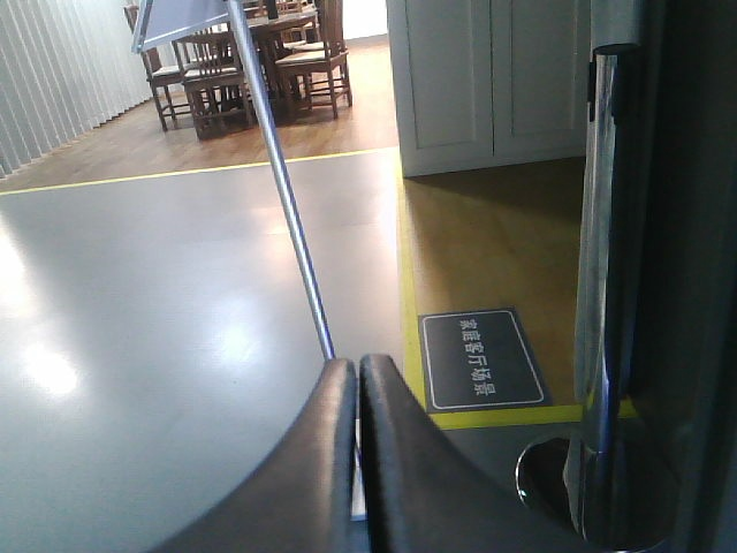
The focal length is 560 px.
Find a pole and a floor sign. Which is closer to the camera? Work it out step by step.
Pole: pixel (289, 207), depth: about 95.3 cm
Floor sign: pixel (480, 358), depth: about 156.3 cm
Depths: 95.3 < 156.3
Closer to the camera: pole
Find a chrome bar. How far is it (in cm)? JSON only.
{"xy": [601, 289], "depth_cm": 92.6}
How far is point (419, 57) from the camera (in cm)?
268.5
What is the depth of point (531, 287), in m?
1.843
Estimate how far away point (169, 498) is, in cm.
129.8
